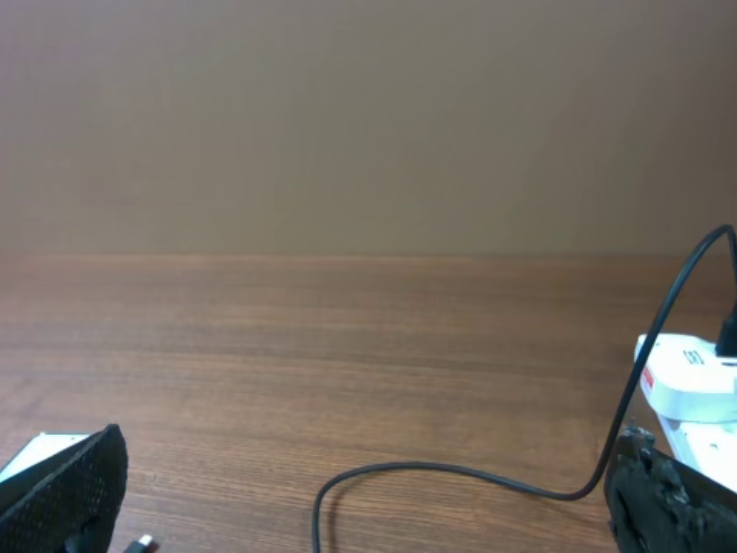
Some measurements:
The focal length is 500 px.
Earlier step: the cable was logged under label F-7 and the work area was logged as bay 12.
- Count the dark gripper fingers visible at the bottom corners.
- Two
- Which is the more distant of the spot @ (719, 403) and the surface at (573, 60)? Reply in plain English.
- Between the spot @ (719, 403) and the surface at (573, 60), the one lying at greater depth is the surface at (573, 60).
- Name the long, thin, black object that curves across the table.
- A cable
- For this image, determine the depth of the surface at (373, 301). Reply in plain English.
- Seen from the camera, the surface at (373, 301) lies at a depth of 53.9 centimeters.
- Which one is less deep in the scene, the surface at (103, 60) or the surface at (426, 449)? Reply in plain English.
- Between the surface at (103, 60) and the surface at (426, 449), the one more in the foreground is the surface at (426, 449).
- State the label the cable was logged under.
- The cable was logged under label F-7.
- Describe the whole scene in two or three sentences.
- A brown wood-grain table stands in front of a plain grey-brown surface. A black cable curves over the table from the lower middle to a white device at the right edge. Dark gripper fingers show in both lower corners, with part of a pale, flat object behind the left one.
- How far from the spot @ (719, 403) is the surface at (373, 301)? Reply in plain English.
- A string stretched from the surface at (373, 301) to the spot @ (719, 403) would measure 32.0 centimeters.
